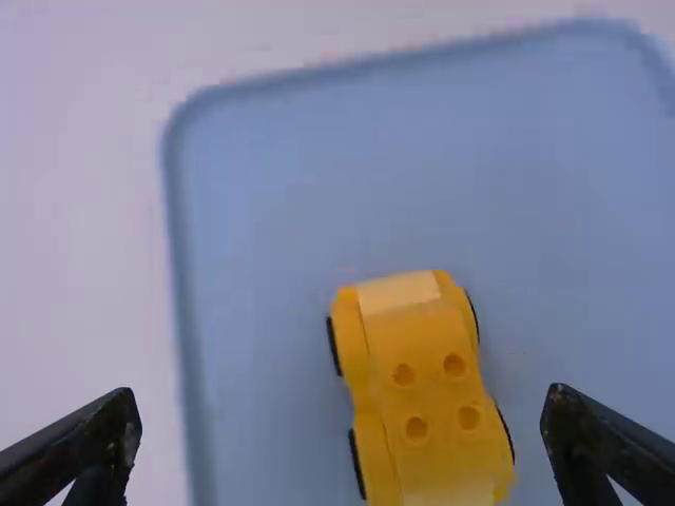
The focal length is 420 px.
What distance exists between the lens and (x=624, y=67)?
0.219 metres

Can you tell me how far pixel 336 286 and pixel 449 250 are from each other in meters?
0.057

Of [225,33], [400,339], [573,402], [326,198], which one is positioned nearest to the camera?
[573,402]

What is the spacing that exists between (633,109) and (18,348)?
334mm

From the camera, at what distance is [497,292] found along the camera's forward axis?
194mm

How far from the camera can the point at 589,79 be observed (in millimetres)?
219

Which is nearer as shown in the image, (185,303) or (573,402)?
(573,402)

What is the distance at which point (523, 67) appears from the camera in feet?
0.731

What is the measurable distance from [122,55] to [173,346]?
0.574 ft

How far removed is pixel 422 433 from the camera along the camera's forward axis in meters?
0.130

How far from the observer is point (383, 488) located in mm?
137

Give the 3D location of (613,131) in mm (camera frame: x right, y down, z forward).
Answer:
(141, -65, 211)

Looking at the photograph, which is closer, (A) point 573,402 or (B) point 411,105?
(A) point 573,402

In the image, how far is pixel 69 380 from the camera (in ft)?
0.644

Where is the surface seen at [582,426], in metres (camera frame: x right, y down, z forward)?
(0.047, 0.032, 0.079)

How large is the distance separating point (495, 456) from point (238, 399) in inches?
4.42

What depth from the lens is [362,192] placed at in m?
0.210
